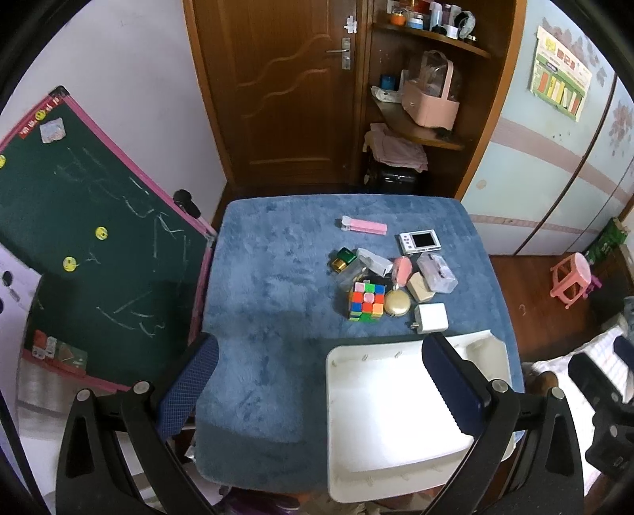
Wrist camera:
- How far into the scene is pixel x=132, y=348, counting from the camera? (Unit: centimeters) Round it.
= 38
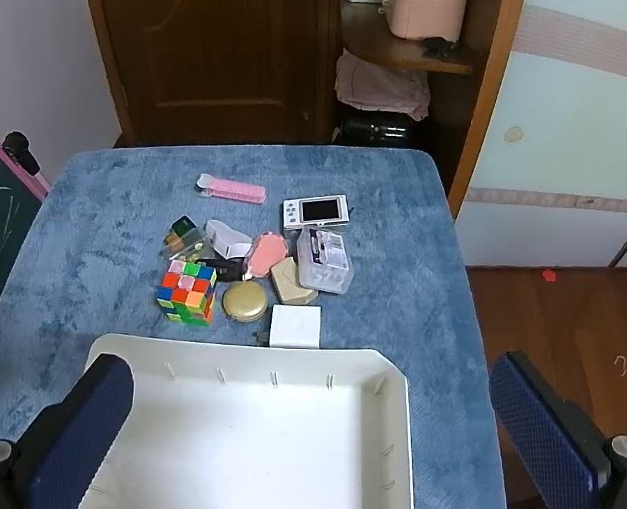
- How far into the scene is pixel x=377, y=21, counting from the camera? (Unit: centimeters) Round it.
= 99
